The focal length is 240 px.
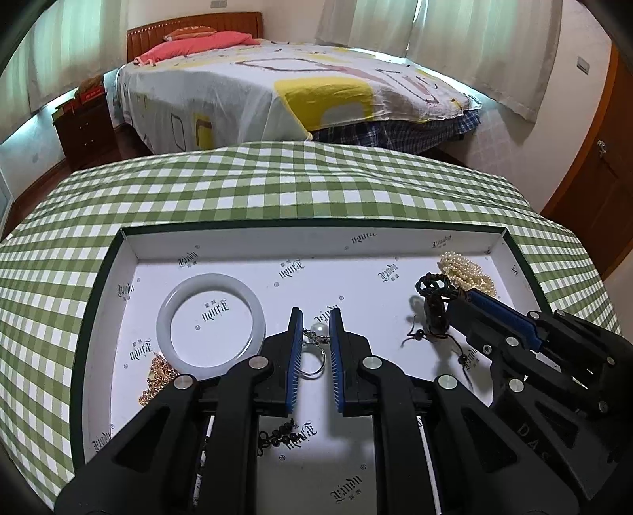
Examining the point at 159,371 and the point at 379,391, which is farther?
the point at 159,371

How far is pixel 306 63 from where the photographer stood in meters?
0.469

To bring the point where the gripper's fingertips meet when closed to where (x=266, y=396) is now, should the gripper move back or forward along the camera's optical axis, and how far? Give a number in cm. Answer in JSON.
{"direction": "back", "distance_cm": 6.5}

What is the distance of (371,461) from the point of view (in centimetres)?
9.6

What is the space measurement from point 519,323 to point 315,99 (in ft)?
1.218

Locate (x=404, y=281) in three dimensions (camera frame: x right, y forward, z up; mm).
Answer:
(65, 174, -19)

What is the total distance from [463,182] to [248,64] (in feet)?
1.645

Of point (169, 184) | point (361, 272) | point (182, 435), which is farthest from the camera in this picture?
point (169, 184)

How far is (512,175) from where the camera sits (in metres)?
1.131

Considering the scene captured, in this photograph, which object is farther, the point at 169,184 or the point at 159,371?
the point at 169,184

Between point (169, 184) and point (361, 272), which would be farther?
point (169, 184)

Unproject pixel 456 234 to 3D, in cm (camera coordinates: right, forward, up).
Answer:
(11.7, 18.1, 1.8)

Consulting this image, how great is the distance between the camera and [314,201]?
0.212 meters

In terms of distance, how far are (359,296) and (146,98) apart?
40.66 inches

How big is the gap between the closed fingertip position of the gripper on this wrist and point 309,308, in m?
0.023

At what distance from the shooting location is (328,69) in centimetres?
43.3

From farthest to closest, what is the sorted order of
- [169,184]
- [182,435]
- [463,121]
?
[463,121] > [169,184] > [182,435]

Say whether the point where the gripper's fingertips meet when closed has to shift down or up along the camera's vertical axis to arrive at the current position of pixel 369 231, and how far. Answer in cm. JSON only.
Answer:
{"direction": "up", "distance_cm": 5.2}

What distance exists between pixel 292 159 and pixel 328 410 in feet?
0.887

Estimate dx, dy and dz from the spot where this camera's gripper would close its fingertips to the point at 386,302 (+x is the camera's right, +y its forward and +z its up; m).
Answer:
(0.048, 0.031, 0.002)

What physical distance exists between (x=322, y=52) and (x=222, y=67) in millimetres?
773

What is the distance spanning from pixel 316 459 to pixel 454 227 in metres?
0.191

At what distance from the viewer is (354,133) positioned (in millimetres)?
421

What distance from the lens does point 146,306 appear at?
0.136 meters

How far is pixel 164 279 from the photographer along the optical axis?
0.493 ft

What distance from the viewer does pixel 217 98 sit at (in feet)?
1.135

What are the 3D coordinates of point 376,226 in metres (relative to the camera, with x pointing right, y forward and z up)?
(0.041, 0.165, 0.021)
